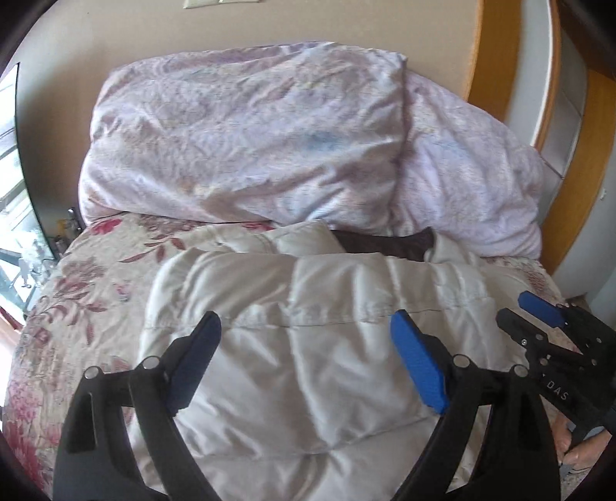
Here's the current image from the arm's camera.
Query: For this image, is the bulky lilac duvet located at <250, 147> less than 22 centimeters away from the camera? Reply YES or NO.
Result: NO
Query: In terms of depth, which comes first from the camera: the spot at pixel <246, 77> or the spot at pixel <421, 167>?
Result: the spot at pixel <246, 77>
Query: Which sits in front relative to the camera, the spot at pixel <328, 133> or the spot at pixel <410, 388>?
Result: the spot at pixel <410, 388>
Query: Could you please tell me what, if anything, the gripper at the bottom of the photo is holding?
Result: Nothing; its jaws are open
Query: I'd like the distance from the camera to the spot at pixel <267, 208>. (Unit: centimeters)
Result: 36.5 centimeters
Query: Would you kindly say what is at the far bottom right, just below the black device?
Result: A person's hand
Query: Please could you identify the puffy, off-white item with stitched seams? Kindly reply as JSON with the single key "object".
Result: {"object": "puffer jacket"}
